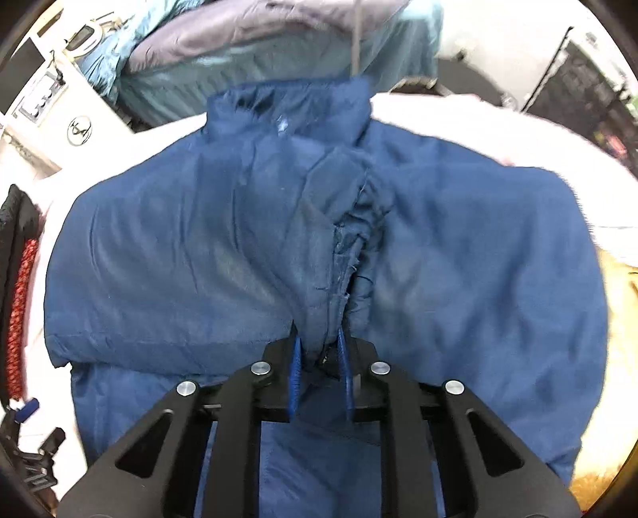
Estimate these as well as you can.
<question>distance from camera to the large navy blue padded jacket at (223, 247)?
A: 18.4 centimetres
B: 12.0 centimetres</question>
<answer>B: 12.0 centimetres</answer>
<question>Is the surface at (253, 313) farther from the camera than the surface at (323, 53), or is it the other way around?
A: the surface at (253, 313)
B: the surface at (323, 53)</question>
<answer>B: the surface at (323, 53)</answer>
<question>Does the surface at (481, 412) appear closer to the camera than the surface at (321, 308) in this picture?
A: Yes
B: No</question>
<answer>A: Yes</answer>
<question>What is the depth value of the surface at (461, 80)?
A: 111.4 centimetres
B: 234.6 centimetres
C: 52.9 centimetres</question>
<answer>C: 52.9 centimetres</answer>
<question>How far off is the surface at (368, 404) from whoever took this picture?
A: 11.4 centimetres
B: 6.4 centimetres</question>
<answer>B: 6.4 centimetres</answer>
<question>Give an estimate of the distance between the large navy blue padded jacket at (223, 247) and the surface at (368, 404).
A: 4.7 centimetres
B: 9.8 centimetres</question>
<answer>B: 9.8 centimetres</answer>
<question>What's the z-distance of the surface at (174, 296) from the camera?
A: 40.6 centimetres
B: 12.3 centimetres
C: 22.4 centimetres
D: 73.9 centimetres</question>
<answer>B: 12.3 centimetres</answer>
